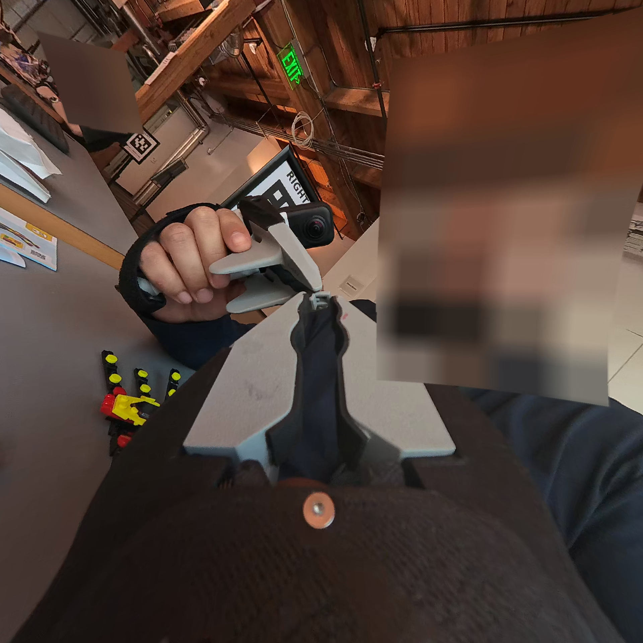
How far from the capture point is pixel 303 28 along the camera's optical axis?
3.217 metres

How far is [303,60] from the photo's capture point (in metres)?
3.307

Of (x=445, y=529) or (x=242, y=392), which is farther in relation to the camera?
(x=242, y=392)

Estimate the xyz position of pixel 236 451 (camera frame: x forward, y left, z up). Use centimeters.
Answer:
(6.3, 2.0, -3.1)

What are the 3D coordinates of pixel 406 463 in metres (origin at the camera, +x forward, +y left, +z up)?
(0.062, -0.020, -0.033)

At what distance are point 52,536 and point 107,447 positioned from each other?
0.058 meters

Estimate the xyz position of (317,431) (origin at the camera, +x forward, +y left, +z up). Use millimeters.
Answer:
(315, 5, -129)

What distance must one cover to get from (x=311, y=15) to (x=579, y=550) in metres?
4.834

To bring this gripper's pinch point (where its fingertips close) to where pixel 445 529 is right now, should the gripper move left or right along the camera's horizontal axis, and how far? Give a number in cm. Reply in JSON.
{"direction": "right", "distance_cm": 2.2}

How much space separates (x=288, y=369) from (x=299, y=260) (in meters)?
0.091

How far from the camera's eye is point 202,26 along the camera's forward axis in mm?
2757

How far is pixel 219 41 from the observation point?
2.843 meters

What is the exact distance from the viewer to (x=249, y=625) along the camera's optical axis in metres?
0.038

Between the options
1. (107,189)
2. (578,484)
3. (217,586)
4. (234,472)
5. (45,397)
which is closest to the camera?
(217,586)

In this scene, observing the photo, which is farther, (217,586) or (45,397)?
(45,397)

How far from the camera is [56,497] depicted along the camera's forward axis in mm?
134

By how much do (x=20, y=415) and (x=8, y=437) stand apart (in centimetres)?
1.6

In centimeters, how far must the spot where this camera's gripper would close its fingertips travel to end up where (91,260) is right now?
40.5

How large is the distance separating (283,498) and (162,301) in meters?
0.214

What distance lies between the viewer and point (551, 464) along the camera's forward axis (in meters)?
0.232

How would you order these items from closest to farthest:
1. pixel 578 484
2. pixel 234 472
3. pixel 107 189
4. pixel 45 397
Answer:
pixel 234 472 < pixel 45 397 < pixel 578 484 < pixel 107 189

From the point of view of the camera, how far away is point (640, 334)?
5.949 feet

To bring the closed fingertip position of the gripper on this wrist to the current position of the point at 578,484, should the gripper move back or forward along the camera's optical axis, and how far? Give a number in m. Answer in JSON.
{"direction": "forward", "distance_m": 0.073}

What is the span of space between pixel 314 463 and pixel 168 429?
268mm

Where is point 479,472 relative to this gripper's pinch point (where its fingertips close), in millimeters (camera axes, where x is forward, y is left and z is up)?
(-93, -35, -48)

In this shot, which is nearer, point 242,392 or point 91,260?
point 242,392

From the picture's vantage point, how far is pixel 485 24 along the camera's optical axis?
2064 mm
